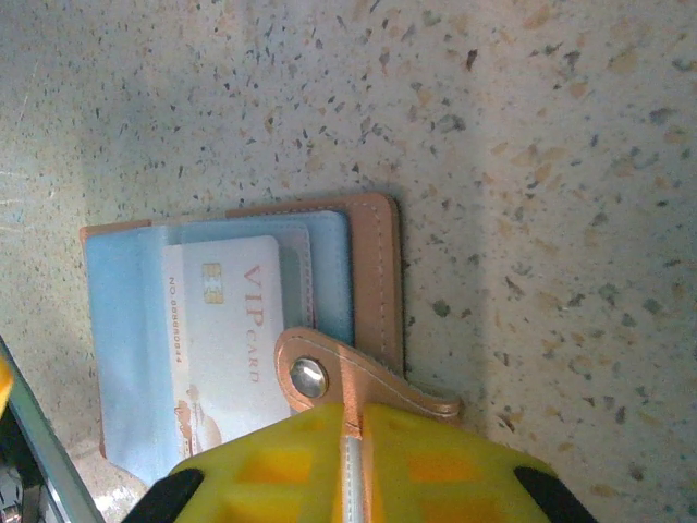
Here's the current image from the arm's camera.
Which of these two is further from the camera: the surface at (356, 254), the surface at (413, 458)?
the surface at (356, 254)
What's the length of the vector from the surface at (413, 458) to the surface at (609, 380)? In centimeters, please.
roughly 3.5 cm
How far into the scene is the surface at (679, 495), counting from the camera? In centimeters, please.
roughly 6.5 cm
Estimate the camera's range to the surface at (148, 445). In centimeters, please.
roughly 15.5 cm
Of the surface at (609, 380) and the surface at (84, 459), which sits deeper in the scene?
the surface at (84, 459)
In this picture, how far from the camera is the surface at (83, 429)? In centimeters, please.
roughly 22.3 cm
